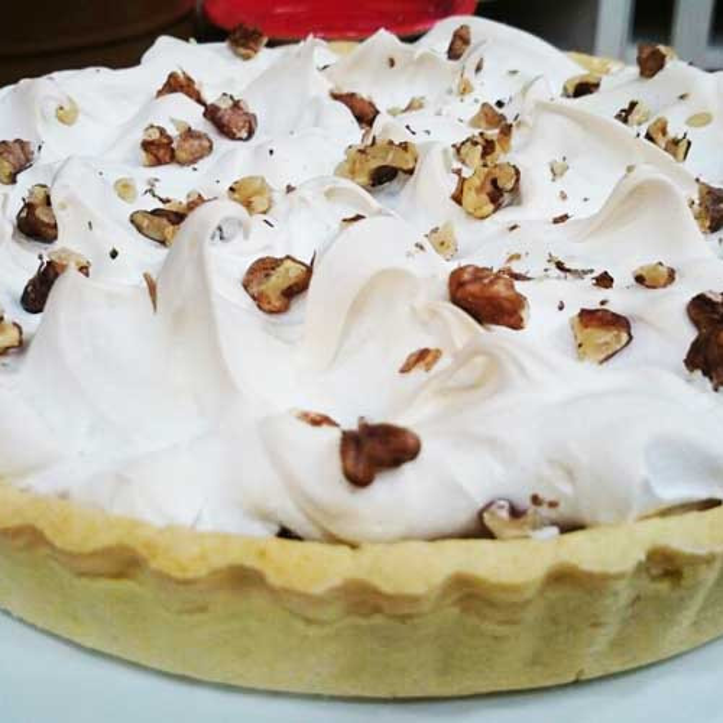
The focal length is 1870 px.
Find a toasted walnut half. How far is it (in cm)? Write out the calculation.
Position in the image: (378, 162)
Edge pixels: (336, 171), (417, 153)
Span in pixels = √((417 − 336)² + (171 − 153)²) = 83 px
True span ≈ 2.6 cm
Distance = focal length × true span ÷ span in pixels = 1870 × 2.6 ÷ 83 = 58.6 cm
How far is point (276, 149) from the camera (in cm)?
59.9
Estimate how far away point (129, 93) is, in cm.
66.0
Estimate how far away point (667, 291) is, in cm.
50.8
